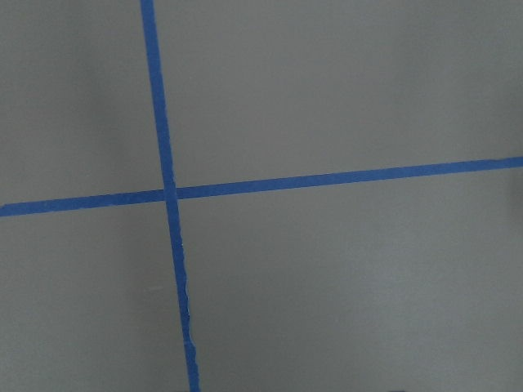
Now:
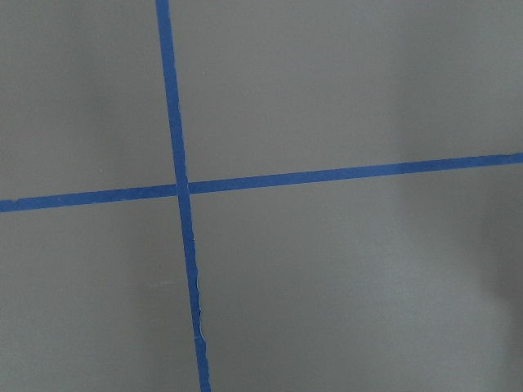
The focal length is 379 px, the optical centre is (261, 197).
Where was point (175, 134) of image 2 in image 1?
[162, 139]
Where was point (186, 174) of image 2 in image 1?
[174, 179]
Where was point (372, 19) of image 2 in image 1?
[360, 23]
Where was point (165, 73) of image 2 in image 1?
[152, 78]
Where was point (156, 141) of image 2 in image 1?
[143, 147]
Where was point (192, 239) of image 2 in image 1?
[180, 245]
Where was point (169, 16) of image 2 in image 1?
[155, 21]
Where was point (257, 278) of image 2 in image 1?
[245, 284]
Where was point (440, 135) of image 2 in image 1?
[430, 139]
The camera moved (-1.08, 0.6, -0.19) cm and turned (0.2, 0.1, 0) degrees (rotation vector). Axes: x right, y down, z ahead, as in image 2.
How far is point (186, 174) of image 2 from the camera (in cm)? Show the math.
Same point in image 1: (174, 179)
Lens distortion: small
Corrected for the turn = (174, 179) rotated by (-0.2, -0.1, 0) degrees = (173, 180)
Disparity in x = 173 − 186 = -13 px
Pixels from centre = 173 − 261 = -88 px
Depth = (focal length × move right − pixels from centre × move ahead) ÷ disparity = (379 × (-1.08) − (-88) × (-0.19)) ÷ (-13) = (-409.32 − 16.72) ÷ (-13) = -426.04 ÷ (-13) = 32.8 cm
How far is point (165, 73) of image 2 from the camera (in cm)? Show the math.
Same point in image 1: (152, 78)
Lens distortion: small
Corrected for the turn = (152, 78) rotated by (-0.2, -0.1, 0) degrees = (151, 79)
Disparity in x = 151 − 165 = -14 px
Pixels from centre = 151 − 261 = -110 px
Depth = (focal length × move right − pixels from centre × move ahead) ÷ disparity = (379 × (-1.08) − (-110) × (-0.19)) ÷ (-14) = (-409.32 − 20.9) ÷ (-14) = -430.22 ÷ (-14) = 30.7 cm
